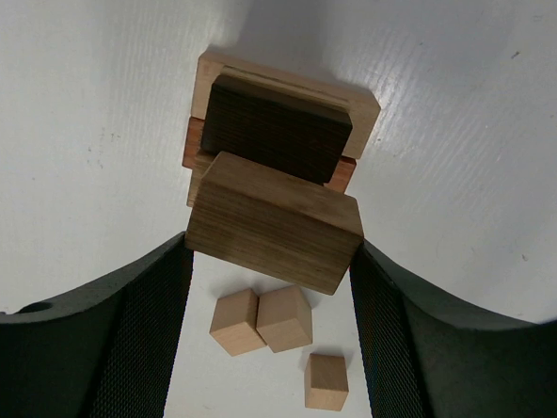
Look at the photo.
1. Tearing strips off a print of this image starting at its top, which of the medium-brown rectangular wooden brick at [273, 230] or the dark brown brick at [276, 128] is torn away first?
the dark brown brick
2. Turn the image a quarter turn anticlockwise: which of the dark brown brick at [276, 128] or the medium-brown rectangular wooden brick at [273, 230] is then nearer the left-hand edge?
the dark brown brick
